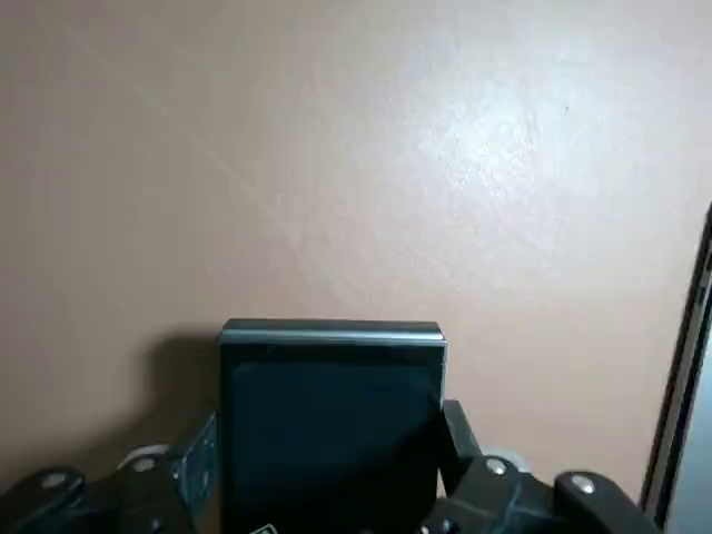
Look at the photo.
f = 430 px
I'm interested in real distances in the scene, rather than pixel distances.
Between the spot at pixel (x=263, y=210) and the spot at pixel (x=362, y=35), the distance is 8 cm.
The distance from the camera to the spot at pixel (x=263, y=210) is 18 cm.
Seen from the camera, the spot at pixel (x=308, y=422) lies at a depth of 14 cm.
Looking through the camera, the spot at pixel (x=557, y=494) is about 10 cm away.
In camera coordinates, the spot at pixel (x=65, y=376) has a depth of 18 cm.
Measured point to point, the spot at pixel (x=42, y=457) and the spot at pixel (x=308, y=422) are 13 cm apart.
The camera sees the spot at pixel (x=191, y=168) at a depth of 17 cm.
